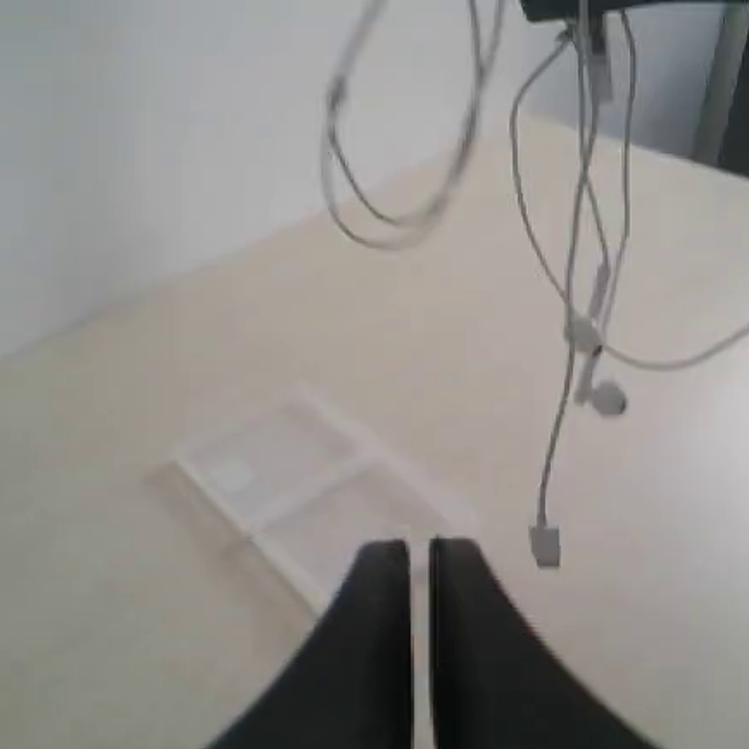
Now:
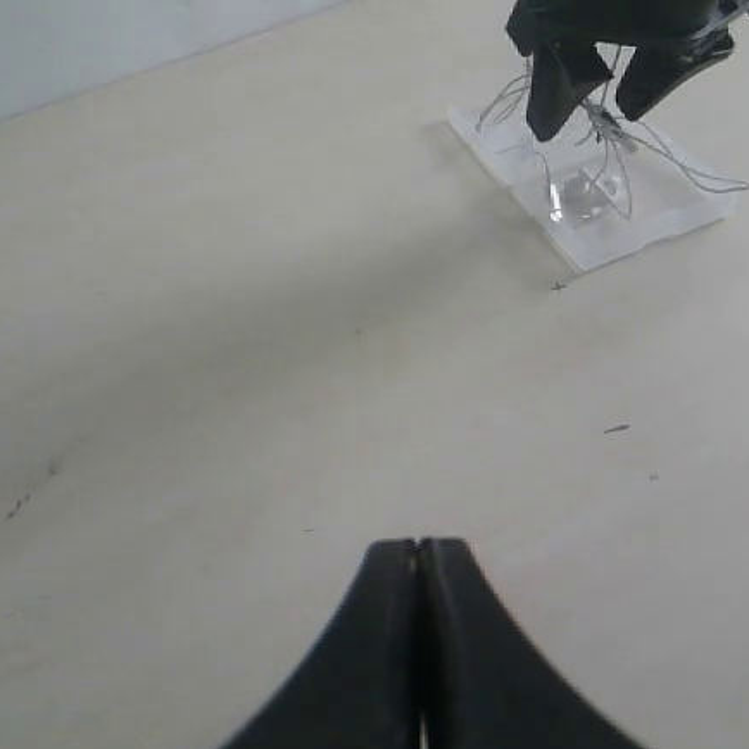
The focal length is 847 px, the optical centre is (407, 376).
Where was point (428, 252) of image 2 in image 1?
[167, 637]
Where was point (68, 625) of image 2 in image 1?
out of view
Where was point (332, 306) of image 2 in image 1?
[54, 737]
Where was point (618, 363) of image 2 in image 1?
hidden
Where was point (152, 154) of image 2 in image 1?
out of view
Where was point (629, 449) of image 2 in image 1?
out of view
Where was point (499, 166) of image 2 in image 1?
[237, 511]
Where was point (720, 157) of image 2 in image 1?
[454, 470]
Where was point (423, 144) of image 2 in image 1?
[152, 494]
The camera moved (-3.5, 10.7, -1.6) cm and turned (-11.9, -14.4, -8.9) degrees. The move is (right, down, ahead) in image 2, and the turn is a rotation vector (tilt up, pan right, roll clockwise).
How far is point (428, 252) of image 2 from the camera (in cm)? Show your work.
In image 1: (167, 637)
Lens distortion: small
With the camera's turn undone = (167, 637) rotated by (11.9, 14.4, 8.9) degrees = (369, 426)
Disparity in y = 426 − 252 = 174 px
Pixels from centre = 426 − 376 = 50 px
Depth = (focal length × move down − pixels from centre × move ahead) / disparity = (847 × 10.7 − 50 × (-1.6)) / 174 = (9062.9 − (-80)) / 174 = 9142.9 / 174 = 52.5 cm
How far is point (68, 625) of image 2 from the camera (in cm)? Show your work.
In image 1: out of view, so can't triangulate
Depth ≈ 39.0 cm
